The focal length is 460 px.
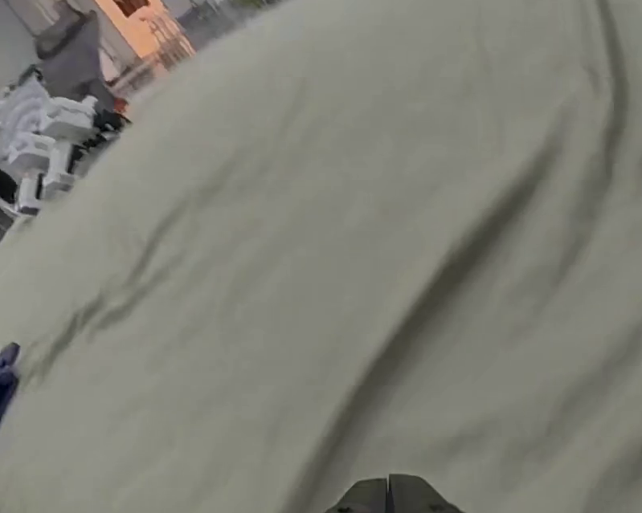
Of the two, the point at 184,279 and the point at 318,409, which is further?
the point at 184,279

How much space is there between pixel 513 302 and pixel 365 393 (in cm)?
7.9

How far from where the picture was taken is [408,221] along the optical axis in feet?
0.85

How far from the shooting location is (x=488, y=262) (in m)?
0.21

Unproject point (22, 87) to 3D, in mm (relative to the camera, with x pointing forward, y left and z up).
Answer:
(2370, 1882, 1043)

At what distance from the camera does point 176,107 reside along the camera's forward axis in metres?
0.78

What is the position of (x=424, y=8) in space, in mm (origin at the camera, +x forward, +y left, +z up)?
(484, -112, 297)

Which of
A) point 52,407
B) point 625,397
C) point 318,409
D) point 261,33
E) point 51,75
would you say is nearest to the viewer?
point 625,397

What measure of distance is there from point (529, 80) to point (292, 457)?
0.933 feet

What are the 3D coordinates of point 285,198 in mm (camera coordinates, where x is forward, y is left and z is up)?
(347, 27, 44)

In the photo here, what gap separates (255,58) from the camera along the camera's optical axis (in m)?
0.70

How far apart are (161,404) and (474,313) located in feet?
0.66

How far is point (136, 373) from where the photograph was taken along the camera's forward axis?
309 millimetres

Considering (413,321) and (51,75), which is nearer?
(413,321)

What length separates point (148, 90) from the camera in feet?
3.80

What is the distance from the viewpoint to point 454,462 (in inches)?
6.24

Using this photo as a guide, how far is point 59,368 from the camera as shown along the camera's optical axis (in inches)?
15.25

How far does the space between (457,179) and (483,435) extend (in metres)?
0.15

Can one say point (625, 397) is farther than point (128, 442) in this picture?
No

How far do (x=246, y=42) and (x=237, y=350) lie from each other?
768 mm

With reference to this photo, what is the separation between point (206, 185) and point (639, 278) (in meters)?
0.39

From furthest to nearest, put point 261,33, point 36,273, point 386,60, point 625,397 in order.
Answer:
point 261,33 → point 36,273 → point 386,60 → point 625,397

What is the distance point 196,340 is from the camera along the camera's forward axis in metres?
0.29
